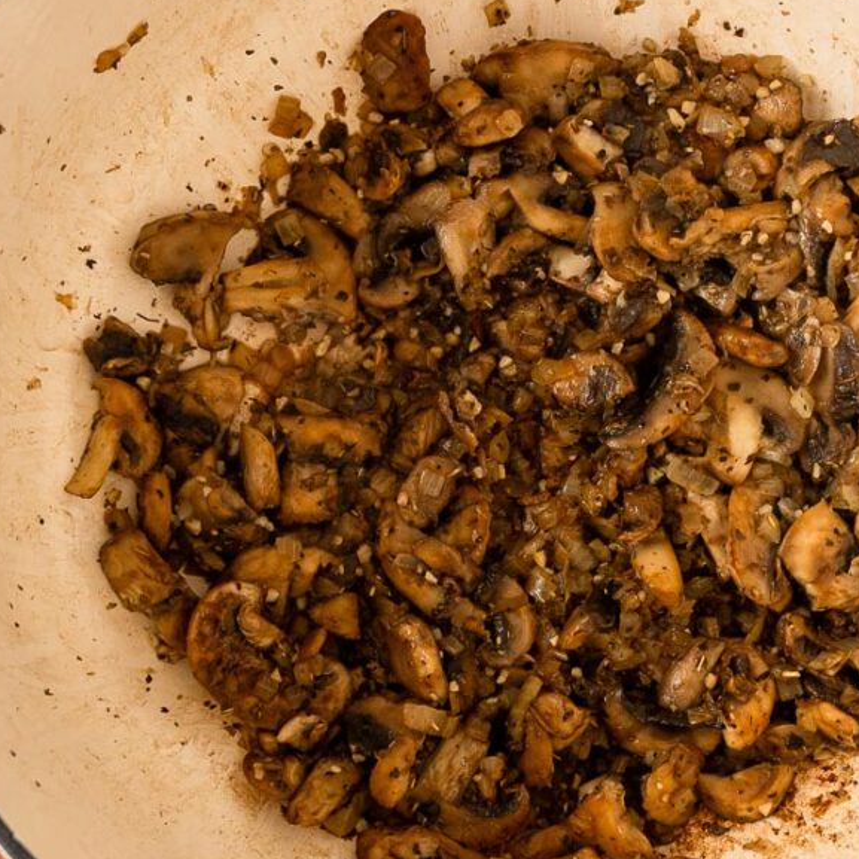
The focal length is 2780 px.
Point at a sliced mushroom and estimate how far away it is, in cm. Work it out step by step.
Position in the image: (240, 657)
Opposite edges: (212, 588), (273, 728)
Size in the image = √((273 − 212)² + (728 − 588)²) = 153 px
Real size ≈ 2.9 cm
Depth = focal length × real size ÷ size in the image = 2780 × 2.9 ÷ 153 = 52.7 cm
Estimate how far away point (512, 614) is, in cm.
54.9
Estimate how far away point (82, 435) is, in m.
0.552
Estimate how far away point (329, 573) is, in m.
0.553
